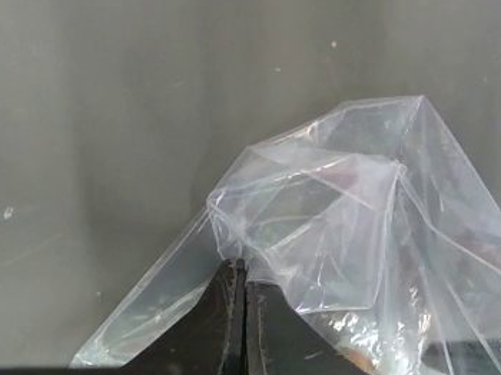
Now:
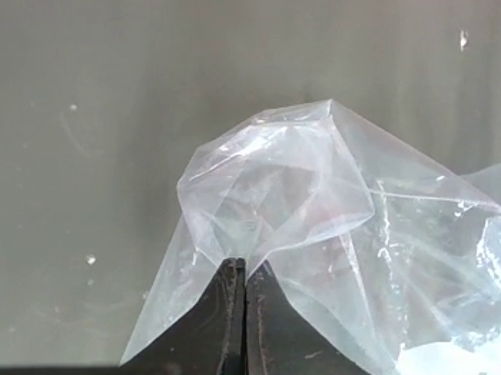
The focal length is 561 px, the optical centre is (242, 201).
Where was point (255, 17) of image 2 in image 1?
out of view
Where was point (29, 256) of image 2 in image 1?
out of view
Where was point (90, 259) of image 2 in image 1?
out of view
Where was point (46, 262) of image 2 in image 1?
out of view
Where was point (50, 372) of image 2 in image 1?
on the gripper
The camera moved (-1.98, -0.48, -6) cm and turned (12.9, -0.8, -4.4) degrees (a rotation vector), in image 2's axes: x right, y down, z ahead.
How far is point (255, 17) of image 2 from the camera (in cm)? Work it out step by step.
Same point in image 1: out of view, so can't triangulate
Depth by eye ≈ 17.4 cm
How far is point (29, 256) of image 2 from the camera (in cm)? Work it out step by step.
Same point in image 1: out of view, so can't triangulate
Depth by eye ≈ 16.0 cm
